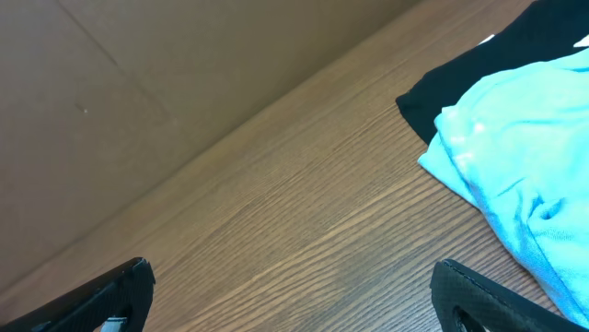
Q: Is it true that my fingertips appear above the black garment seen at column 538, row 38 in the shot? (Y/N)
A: N
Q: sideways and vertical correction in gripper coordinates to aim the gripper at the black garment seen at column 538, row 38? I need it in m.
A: right: 0.282, then up: 0.062
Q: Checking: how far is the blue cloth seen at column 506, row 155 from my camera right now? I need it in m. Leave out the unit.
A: 0.235
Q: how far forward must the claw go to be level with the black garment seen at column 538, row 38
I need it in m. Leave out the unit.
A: 0.299
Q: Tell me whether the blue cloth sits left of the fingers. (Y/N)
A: N
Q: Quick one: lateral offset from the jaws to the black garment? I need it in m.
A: right: 0.282
